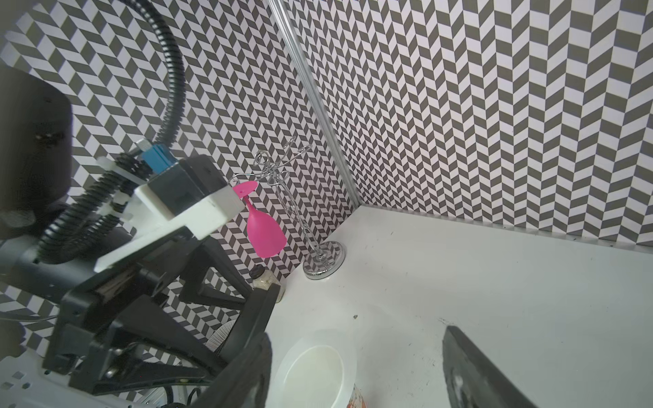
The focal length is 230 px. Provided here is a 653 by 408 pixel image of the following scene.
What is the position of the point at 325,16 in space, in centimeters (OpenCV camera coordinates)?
(-3.7, -46.3, 58.0)

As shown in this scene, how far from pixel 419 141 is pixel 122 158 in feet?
1.889

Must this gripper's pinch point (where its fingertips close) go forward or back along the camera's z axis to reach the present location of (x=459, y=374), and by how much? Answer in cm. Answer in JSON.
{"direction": "back", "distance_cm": 2.2}

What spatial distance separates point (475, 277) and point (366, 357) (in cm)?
28.1

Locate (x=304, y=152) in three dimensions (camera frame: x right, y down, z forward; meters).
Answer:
(-0.123, -0.197, 0.807)

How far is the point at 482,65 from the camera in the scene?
0.408m

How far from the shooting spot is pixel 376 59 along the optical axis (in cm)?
54.4

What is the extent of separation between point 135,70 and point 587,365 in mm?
963

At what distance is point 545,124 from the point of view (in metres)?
0.395

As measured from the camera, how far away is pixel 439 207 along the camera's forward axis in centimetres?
65.8

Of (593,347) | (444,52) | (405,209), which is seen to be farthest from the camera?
(405,209)

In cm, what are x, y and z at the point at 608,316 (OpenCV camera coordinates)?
(42.4, 15.4, 35.8)

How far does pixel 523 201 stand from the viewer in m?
0.492

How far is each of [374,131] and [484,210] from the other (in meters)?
0.350

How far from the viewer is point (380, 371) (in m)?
0.420

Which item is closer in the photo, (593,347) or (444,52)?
(593,347)

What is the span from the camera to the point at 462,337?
7.8cm

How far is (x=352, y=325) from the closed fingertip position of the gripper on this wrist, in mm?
459

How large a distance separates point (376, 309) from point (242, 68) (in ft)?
2.298

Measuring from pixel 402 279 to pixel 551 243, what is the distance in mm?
318

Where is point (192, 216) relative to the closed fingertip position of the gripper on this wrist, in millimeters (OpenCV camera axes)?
(-97, -48, 53)

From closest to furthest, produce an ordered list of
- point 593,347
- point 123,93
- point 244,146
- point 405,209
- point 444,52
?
point 593,347 → point 444,52 → point 123,93 → point 244,146 → point 405,209

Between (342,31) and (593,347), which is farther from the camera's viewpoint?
(342,31)

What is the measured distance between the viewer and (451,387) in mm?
83

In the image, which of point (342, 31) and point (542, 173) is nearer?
point (542, 173)

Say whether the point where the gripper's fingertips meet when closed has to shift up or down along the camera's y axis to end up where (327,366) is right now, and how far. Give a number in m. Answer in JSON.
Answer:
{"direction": "down", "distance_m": 0.123}

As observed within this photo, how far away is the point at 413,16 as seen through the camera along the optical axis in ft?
1.450
